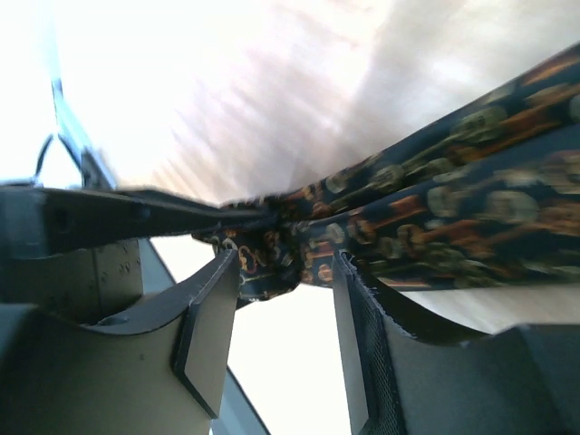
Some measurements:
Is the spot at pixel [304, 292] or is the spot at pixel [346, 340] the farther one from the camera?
the spot at pixel [304, 292]
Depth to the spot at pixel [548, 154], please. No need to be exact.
95 millimeters
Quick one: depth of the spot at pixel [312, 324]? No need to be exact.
205 millimeters
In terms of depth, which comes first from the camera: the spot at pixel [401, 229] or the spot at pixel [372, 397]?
the spot at pixel [372, 397]
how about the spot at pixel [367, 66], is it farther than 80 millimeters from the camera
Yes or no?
yes
